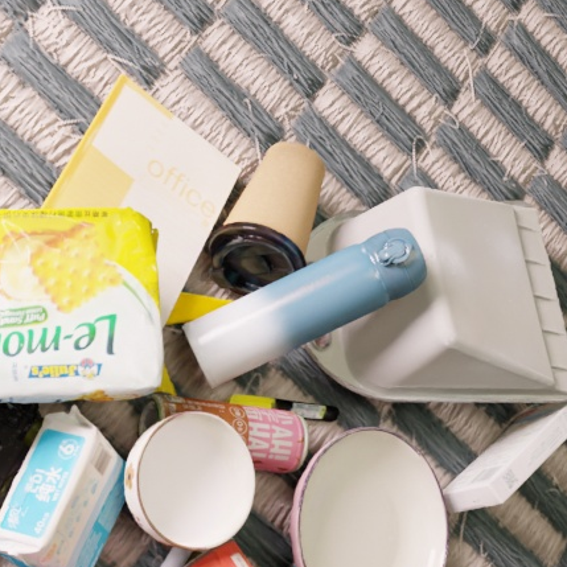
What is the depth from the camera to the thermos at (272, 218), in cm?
113.1
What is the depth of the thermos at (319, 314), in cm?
107.9
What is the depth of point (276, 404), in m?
1.133
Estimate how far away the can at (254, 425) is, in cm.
108.2
